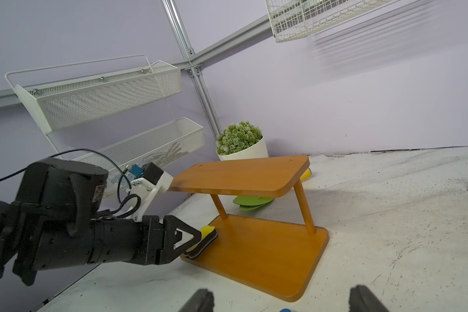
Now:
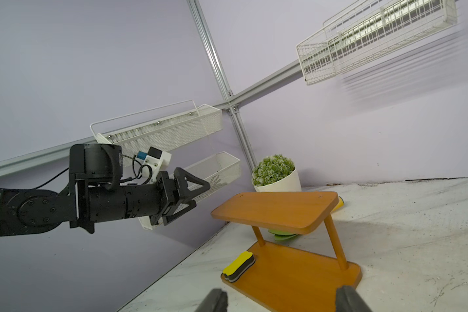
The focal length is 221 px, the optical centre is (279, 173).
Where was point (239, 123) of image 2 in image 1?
[202, 87]
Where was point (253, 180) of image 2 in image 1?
[217, 149]
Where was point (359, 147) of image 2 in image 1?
[329, 117]
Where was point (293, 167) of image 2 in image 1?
[260, 136]
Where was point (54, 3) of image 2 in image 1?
out of view
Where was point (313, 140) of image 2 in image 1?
[282, 108]
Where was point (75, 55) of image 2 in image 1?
out of view
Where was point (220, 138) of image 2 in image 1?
[180, 103]
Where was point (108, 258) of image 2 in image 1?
hidden
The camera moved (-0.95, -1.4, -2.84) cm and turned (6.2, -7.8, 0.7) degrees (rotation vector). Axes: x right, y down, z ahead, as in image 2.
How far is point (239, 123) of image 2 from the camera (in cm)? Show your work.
In image 1: (202, 87)
Lens distortion: small, but non-square pixels can throw off triangulation
Estimated depth ≈ 95.3 cm
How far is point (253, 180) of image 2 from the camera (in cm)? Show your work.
In image 1: (217, 149)
Lens distortion: small
With the camera's turn undone = (217, 149) rotated by (-6.2, 7.8, -0.7) degrees = (249, 174)
Disparity in y = 174 − 180 = -6 px, too small to triangulate
Estimated depth ≈ 66.4 cm
